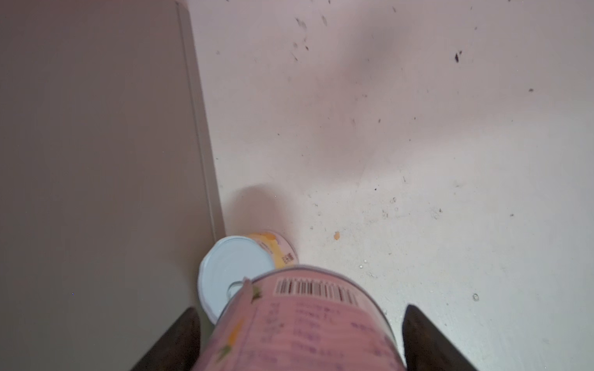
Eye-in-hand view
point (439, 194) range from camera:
24.4 cm
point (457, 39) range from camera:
24.8 cm
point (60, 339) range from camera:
14.6 cm
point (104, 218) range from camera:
18.2 cm
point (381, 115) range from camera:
26.3 cm
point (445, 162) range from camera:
24.4 cm
